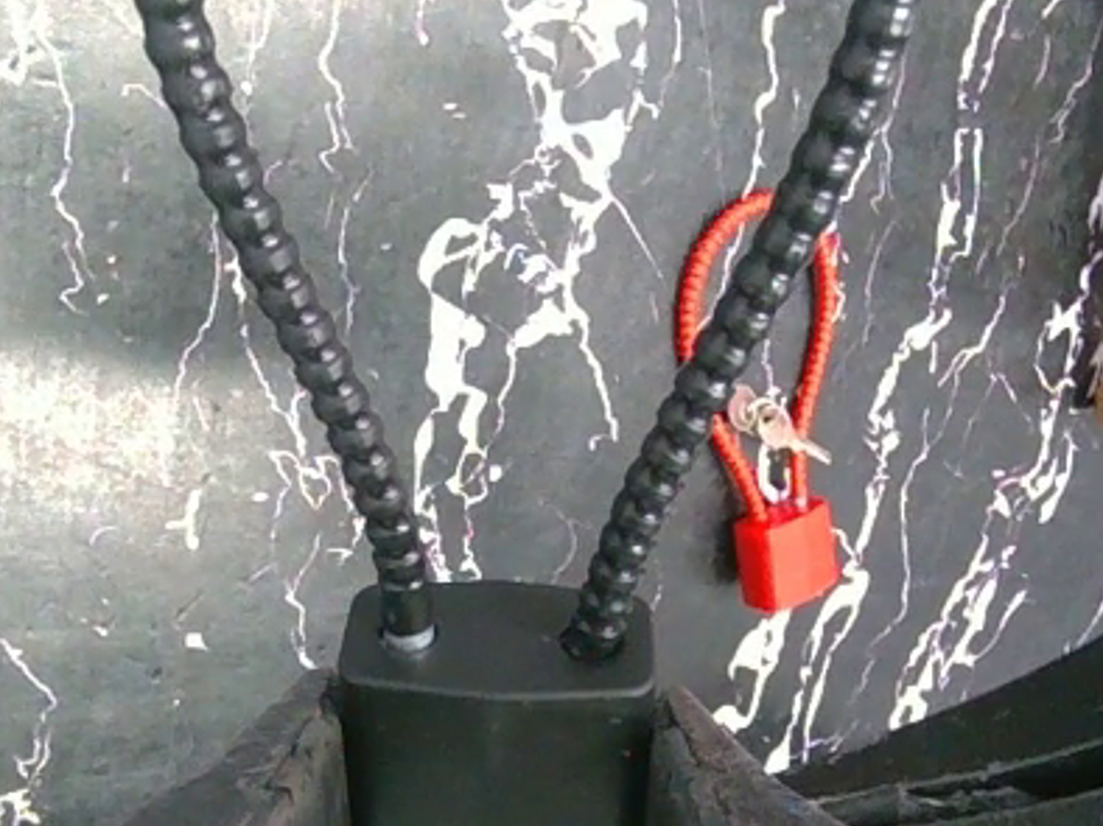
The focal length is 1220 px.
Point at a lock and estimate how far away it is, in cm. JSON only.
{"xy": [785, 553], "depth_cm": 40.9}
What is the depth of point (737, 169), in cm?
36.5
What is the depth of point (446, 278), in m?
0.326
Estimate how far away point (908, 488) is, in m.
0.463
